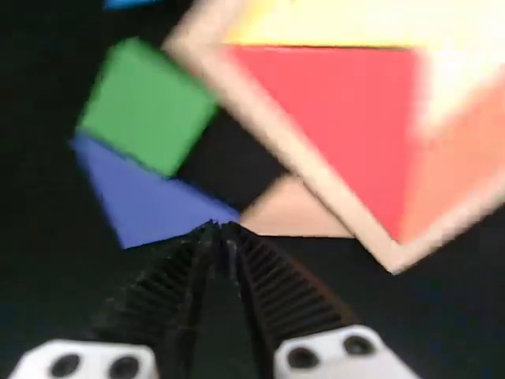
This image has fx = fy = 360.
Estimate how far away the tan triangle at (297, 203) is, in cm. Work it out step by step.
Real size: about 2.4 cm
Opposite edges: (296, 235), (298, 177)
Size in the image = sqrt((298 - 296)^2 + (235 - 177)^2) = 58 px
Depth = focal length * real size / size in the image = 360 * 2.4 / 58 = 14.9 cm
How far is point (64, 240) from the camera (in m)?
0.148
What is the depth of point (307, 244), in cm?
15.0
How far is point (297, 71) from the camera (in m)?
0.121
